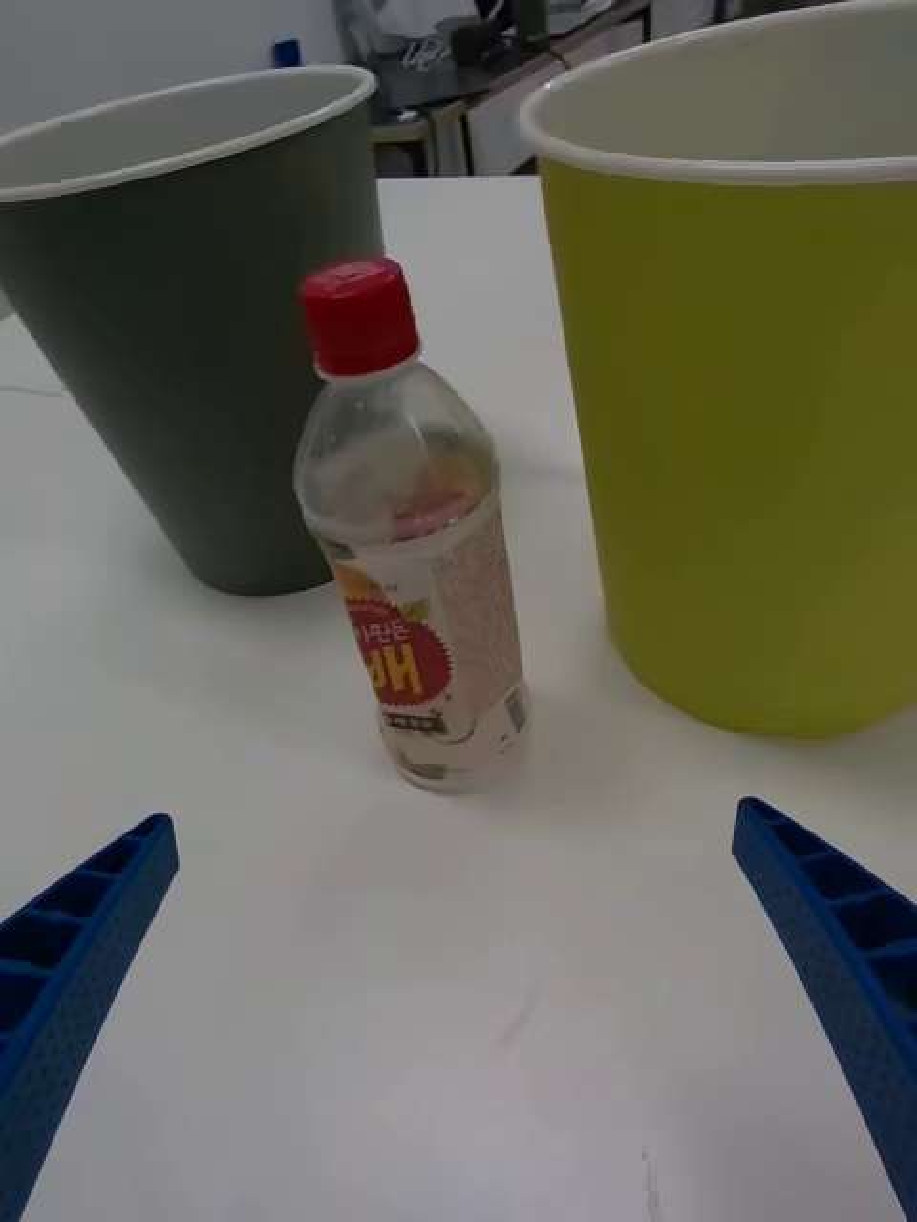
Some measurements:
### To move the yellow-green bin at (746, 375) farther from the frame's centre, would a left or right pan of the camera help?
left

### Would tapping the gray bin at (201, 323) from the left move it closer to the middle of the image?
yes

